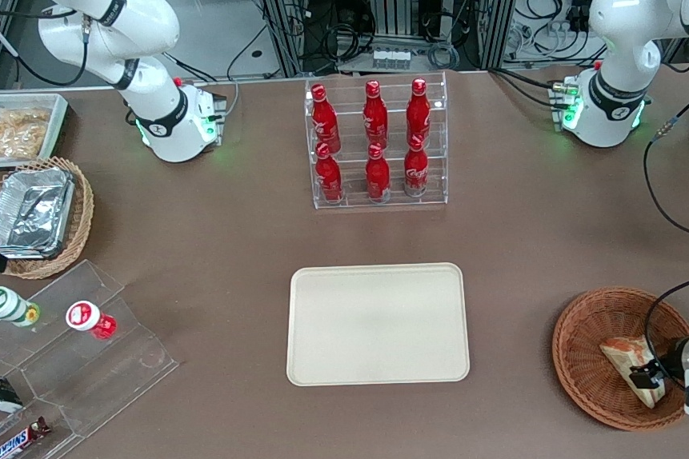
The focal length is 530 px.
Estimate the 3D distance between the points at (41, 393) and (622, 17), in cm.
134.3
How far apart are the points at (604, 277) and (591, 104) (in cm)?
40.0
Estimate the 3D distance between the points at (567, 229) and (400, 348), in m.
0.466
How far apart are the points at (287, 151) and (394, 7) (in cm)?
114.1
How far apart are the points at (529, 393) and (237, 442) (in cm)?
58.6
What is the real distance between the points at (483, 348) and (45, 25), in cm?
102.3
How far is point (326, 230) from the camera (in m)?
1.215
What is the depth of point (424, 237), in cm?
119.3
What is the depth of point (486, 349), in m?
1.085
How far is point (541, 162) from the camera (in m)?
1.251
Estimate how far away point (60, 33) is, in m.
0.960
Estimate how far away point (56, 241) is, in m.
1.158
